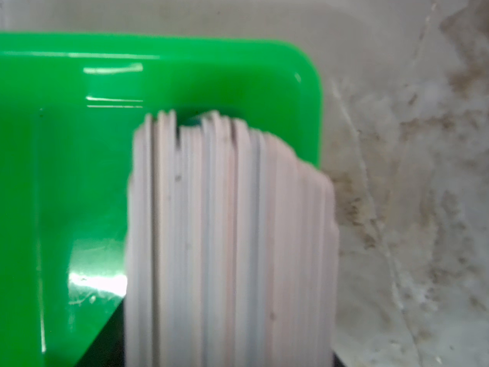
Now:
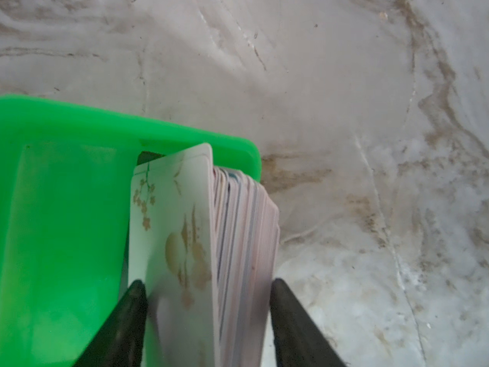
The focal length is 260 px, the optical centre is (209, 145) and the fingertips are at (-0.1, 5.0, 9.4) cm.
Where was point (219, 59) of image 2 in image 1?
out of view
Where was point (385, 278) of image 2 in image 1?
[372, 291]
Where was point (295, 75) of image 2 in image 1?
out of view
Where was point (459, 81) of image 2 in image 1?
out of view
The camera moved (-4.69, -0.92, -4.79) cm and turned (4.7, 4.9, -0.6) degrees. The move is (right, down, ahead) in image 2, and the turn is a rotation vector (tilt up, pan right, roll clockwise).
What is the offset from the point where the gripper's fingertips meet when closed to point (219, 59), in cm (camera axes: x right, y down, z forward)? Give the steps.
Same point in image 1: out of view, so can't triangulate
Depth ≈ 14.1 cm
Right of the camera ≈ 0.6 cm
Down from the camera ≈ -4.4 cm
Offset = (right, down, depth) - fingertips = (0.6, -4.4, 14.1) - (-0.1, 5.0, 9.4) = (0.7, -9.4, 4.7) cm
Is that point where the fingertips would close? no
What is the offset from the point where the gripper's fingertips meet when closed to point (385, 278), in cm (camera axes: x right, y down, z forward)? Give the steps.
Same point in image 1: (372, 291)
Lens distortion: small
Corrected for the turn = (372, 291) rotated by (-4.7, -4.9, 0.6) degrees = (348, 314)
Parallax in x = 348 - 385 = -37 px
Pixels from centre = 348 - 209 = 139 px
Depth = (focal length × move right - pixels from centre × move ahead) / parallax = (260 × (-4.69) - 139 × (-4.79)) / (-37) = (-1219.4 - (-665.81)) / (-37) = -553.59 / (-37) = 15.0 cm
Right of the camera ≈ 10.2 cm
Down from the camera ≈ 7.2 cm
Offset = (right, down, depth) - fingertips = (10.2, 7.2, 15.0) - (-0.1, 5.0, 9.4) = (10.3, 2.2, 5.6) cm
Is that point where the fingertips would close? no
